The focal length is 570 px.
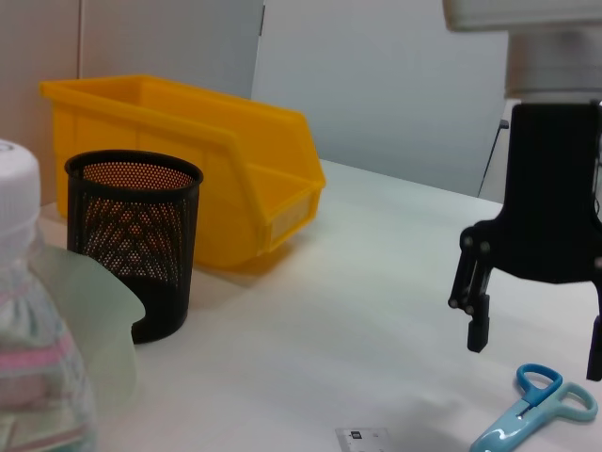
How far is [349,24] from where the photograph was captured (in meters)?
0.858

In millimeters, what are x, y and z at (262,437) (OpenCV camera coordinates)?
(-17, 111, 307)

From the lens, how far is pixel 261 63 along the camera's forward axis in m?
0.901

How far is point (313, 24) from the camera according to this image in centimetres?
86.7

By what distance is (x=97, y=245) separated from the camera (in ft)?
1.122

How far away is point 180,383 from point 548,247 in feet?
0.706

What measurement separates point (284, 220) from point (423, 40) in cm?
50.2

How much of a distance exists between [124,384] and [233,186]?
20.9 centimetres

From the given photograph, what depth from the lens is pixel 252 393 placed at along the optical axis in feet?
1.113

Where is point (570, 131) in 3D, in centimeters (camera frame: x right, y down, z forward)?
(12.6, -4.4, 26.4)

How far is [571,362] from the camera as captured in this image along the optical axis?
1.417 ft

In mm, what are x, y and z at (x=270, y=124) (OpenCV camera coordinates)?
(-23, -98, 545)

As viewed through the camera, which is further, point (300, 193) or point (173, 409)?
point (300, 193)

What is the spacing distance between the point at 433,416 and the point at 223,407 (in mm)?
126

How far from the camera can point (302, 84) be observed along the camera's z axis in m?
0.901

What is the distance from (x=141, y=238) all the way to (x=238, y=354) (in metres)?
0.098

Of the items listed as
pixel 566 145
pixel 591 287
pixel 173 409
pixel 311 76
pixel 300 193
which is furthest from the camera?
pixel 311 76

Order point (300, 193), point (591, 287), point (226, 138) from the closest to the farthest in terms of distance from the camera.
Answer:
1. point (226, 138)
2. point (300, 193)
3. point (591, 287)

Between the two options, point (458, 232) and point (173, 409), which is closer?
point (173, 409)

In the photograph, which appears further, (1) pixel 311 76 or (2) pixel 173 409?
(1) pixel 311 76

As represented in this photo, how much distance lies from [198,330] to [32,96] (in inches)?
10.38

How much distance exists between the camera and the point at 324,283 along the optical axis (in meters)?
0.486

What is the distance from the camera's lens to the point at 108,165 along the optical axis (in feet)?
1.268
